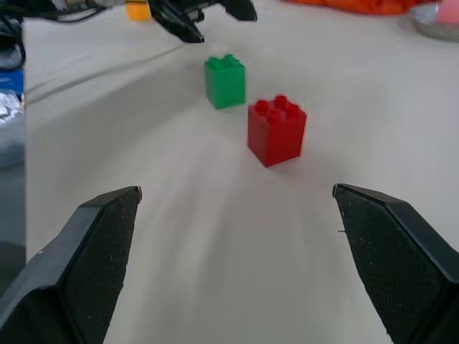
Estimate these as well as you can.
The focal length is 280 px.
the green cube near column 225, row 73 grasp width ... 4.0cm
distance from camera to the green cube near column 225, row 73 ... 25.3cm
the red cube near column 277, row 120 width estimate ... 4.0cm
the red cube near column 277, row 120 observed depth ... 18.7cm
